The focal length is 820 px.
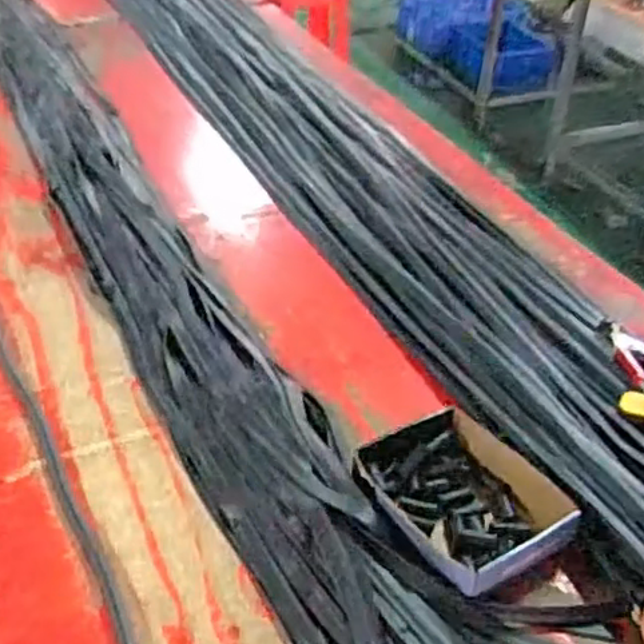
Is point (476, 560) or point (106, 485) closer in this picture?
point (476, 560)

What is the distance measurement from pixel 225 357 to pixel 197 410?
109 mm

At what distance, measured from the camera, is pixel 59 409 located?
1.224m

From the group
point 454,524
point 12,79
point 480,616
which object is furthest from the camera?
point 12,79

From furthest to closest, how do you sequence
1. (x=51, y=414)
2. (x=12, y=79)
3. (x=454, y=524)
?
(x=12, y=79) → (x=51, y=414) → (x=454, y=524)

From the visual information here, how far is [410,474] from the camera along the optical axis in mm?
1105

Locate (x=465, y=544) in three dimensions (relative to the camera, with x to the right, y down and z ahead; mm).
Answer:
(184, 285, 1013)

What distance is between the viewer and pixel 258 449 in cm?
112.8

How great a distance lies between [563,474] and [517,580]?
6.52 inches

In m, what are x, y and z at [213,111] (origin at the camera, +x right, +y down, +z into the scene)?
(-0.250, -0.473, 2.060)

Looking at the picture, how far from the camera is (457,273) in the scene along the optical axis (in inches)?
59.05

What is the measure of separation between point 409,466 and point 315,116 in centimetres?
109.2

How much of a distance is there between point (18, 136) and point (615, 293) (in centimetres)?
127.6

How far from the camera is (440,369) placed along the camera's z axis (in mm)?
1318

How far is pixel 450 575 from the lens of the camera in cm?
92.0

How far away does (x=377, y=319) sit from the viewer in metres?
1.459

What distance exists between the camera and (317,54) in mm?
2448

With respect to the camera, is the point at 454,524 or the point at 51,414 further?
the point at 51,414

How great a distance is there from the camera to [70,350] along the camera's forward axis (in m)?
1.338

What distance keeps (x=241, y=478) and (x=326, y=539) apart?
0.540 feet

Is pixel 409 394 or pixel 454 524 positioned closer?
pixel 454 524

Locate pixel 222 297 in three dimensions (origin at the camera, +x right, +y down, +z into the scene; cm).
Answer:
(-16.6, -3.4, 142.8)

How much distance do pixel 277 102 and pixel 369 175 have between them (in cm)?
43.9
